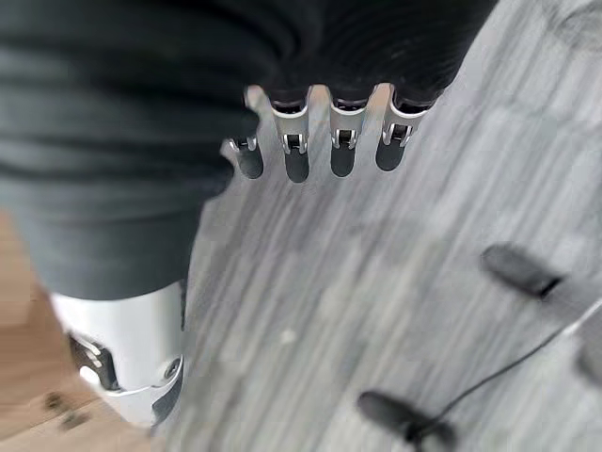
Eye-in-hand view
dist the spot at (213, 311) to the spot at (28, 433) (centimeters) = 41.2
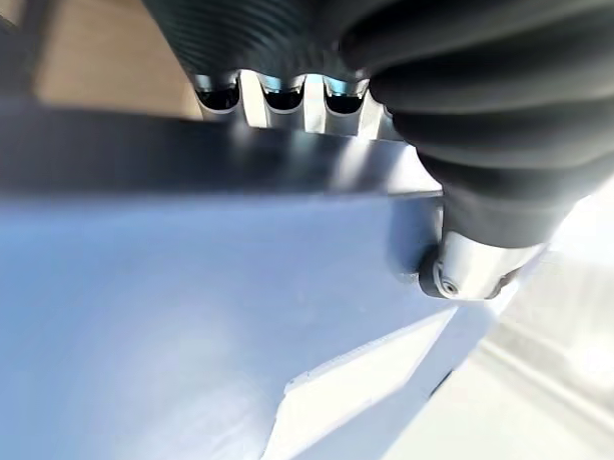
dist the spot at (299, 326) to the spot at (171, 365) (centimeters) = 3.2
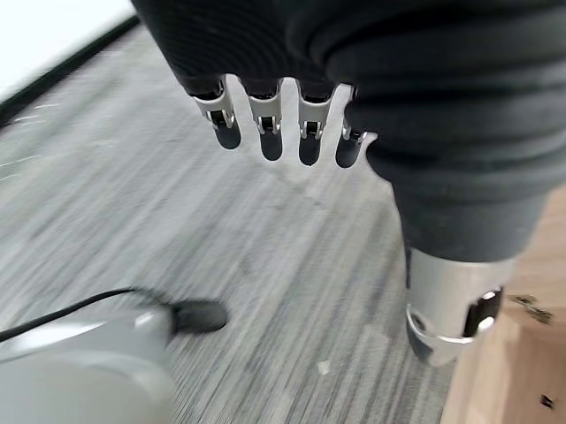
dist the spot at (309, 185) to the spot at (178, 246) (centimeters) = 34.9
